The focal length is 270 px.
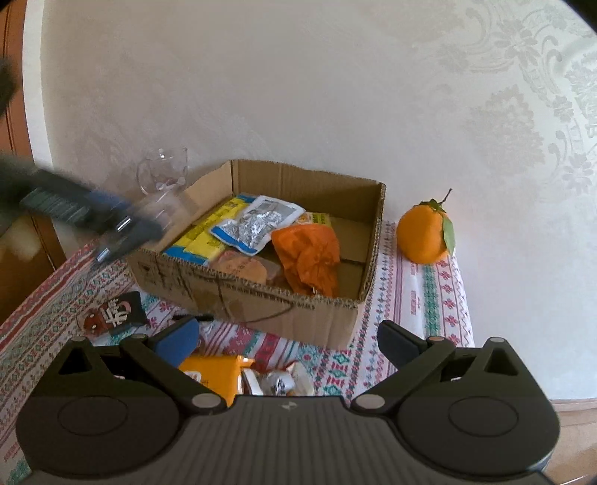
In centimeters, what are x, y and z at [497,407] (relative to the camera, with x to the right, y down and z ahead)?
(4.8, 3.5, 4.3)

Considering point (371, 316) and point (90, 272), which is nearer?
point (371, 316)

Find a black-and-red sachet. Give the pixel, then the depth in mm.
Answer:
(116,313), 251 mm

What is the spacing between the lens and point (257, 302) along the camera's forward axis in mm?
229

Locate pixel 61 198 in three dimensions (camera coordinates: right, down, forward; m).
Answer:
(-0.098, -0.025, 0.088)

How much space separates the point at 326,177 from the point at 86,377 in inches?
15.63

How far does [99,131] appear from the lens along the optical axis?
20.53 inches

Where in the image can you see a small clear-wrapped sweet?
(276,381)

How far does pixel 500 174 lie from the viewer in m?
0.323

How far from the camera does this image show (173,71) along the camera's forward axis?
39.5cm

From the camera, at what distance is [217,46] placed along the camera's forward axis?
35.2cm

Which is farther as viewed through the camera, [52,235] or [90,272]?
[52,235]

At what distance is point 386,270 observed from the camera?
0.348 meters

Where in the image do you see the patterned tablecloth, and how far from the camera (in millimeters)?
(429, 299), 305 millimeters

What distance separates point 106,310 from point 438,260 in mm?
419

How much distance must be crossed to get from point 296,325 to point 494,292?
43.9 centimetres

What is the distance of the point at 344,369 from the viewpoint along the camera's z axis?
234 mm

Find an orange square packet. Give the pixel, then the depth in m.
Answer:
(213,373), 0.197 m

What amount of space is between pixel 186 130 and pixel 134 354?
48.9 centimetres

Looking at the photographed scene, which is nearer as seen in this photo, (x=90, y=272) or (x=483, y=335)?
(x=90, y=272)

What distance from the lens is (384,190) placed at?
14.11 inches
